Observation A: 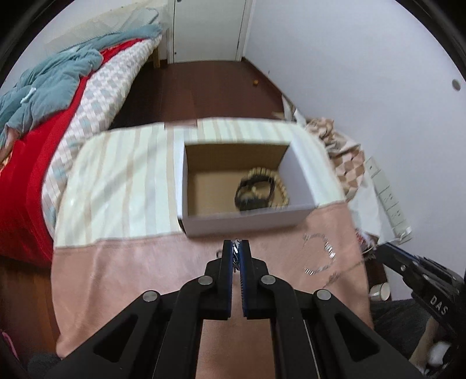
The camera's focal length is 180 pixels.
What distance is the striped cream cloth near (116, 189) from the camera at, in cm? 26.2 cm.
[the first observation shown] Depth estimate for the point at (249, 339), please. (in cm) 18.5 cm.
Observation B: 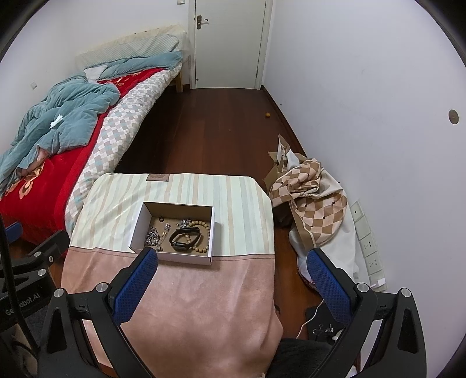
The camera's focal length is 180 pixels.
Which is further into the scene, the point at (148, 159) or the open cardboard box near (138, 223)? The point at (148, 159).
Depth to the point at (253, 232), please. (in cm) 44.6 cm.
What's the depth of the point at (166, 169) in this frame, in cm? 115.1 cm.
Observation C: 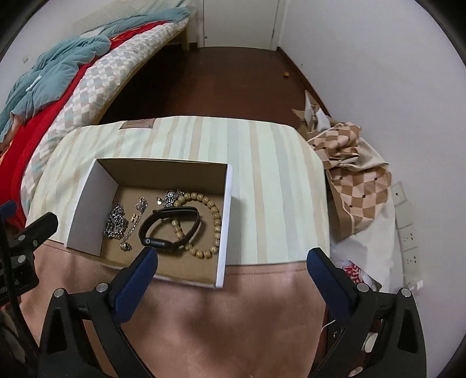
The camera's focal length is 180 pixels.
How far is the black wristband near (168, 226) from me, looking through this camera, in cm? 21.9 cm.
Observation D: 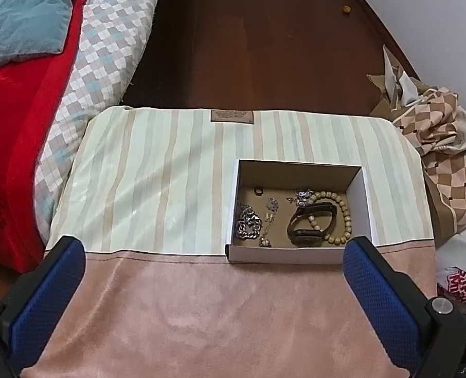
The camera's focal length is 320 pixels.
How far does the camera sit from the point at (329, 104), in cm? 116.5 cm.
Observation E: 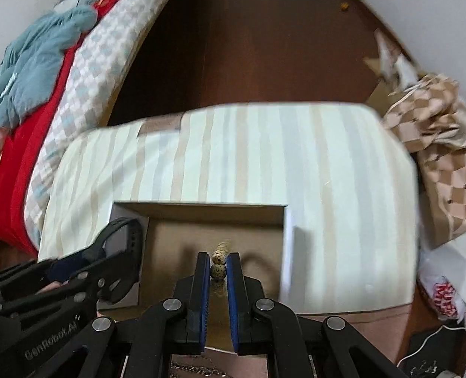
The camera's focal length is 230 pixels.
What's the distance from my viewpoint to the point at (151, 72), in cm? 111.4 cm.
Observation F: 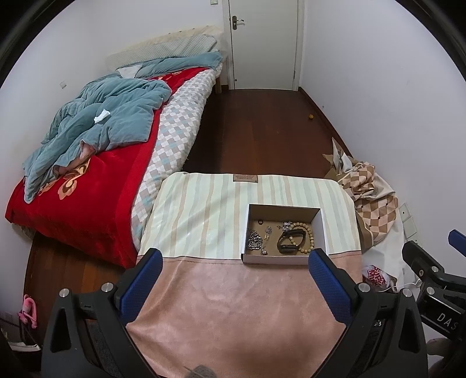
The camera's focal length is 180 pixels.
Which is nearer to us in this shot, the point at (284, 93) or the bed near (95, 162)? The bed near (95, 162).
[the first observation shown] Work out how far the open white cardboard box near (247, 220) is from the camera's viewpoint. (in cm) 22.2 cm.
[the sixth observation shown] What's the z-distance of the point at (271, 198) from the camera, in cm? 49.3 cm.
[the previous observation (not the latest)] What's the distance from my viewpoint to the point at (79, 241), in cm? 29.7 cm.
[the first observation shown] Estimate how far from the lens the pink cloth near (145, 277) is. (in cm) 20.9 cm.
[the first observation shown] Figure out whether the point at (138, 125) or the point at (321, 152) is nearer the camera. The point at (321, 152).
